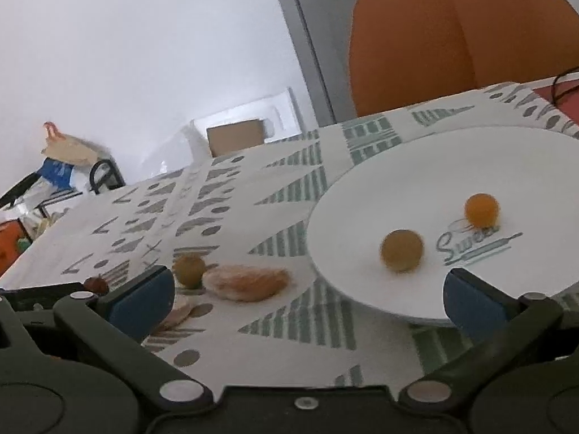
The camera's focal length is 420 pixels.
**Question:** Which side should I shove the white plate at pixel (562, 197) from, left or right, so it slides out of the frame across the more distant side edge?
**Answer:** right

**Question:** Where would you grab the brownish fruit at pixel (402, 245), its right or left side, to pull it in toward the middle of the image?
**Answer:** left

